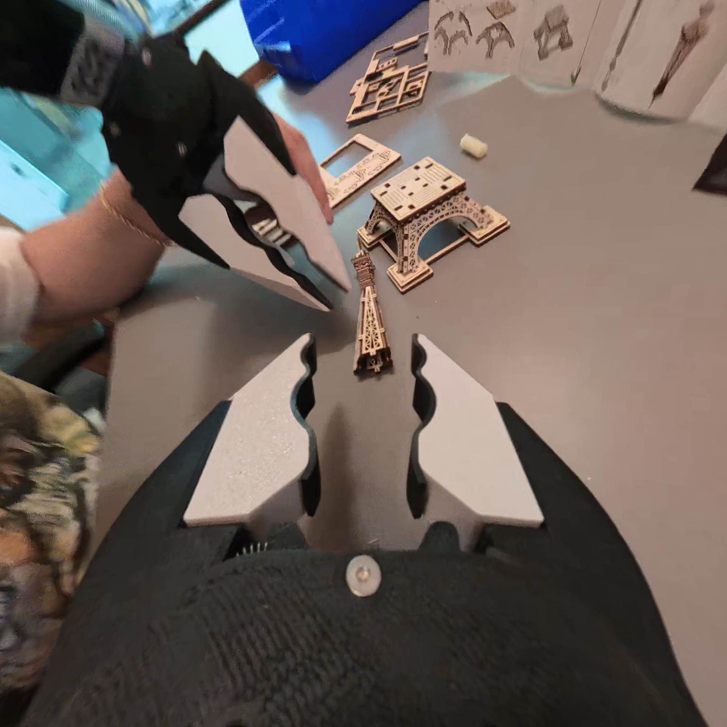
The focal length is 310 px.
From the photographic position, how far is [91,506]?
10.76 inches

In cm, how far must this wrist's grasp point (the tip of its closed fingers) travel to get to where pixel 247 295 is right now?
17.1

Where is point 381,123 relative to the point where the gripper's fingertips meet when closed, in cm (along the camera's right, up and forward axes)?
(2.0, 25.4, 18.8)

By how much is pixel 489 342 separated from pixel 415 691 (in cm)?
15.7

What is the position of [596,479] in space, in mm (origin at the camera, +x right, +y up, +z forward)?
(96, -48, 126)

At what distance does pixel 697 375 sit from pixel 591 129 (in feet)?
0.640

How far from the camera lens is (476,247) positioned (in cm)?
20.7

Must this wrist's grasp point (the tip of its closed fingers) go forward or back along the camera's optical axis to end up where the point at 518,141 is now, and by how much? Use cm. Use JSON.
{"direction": "forward", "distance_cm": 8.8}

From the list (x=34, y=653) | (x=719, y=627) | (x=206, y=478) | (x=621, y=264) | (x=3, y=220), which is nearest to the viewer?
(x=206, y=478)

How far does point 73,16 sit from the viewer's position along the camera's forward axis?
0.122 meters

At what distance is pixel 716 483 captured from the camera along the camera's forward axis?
113 mm

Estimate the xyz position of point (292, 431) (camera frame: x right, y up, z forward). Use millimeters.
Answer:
(-19, -18, 81)

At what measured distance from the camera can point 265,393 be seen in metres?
0.094

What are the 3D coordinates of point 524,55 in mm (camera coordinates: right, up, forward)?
(142, 272, 269)

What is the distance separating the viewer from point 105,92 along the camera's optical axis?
0.158 meters

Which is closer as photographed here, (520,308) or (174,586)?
(174,586)

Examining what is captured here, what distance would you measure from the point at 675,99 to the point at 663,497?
0.785 feet

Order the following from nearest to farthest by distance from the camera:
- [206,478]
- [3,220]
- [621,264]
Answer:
[206,478] < [621,264] < [3,220]

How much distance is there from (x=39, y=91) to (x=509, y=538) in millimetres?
235

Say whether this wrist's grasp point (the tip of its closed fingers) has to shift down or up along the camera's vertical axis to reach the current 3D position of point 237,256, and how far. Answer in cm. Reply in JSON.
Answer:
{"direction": "up", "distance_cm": 4.9}

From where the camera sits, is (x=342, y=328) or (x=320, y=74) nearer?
(x=342, y=328)

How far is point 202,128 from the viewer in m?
0.159

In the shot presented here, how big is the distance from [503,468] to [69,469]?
38.1 cm

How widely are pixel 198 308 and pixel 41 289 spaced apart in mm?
177

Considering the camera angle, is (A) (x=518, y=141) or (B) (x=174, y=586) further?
(A) (x=518, y=141)

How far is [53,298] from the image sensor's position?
1.063 ft

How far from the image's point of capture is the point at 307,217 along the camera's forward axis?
0.545 ft
